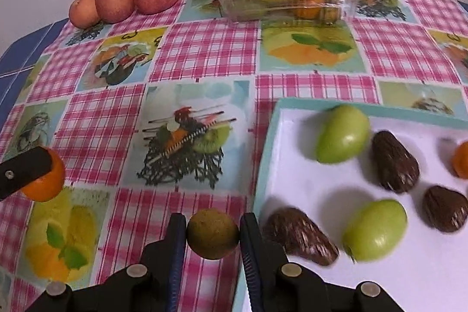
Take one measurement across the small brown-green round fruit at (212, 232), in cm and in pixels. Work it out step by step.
Real size ≈ 2.5 cm
Edge pixels: (212, 207), (212, 260)
Size in the image = 260 - 207 = 53 px
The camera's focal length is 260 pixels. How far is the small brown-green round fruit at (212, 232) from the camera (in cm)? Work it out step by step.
Distance = focal length × real size / size in the image = 260 × 2.5 / 53 = 12.3 cm
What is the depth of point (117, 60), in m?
0.332
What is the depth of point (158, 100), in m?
0.278
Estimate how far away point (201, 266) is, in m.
0.189
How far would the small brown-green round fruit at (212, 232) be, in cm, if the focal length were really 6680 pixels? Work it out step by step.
Distance = focal length × real size / size in the image = 6680 × 2.5 / 53 = 315.1 cm
